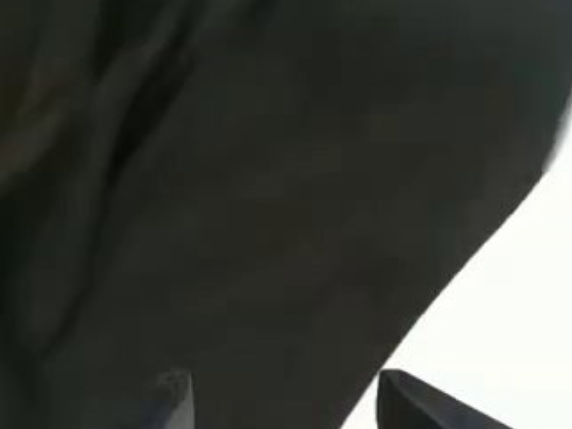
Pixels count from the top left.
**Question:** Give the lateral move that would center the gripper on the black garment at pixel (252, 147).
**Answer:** 1 millimetre left.

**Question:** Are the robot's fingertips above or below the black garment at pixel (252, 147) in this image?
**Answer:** In the image, the robot's fingertips are below the black garment at pixel (252, 147).

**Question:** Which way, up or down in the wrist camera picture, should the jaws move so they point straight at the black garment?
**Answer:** Up.

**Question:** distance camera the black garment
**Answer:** 270 millimetres.

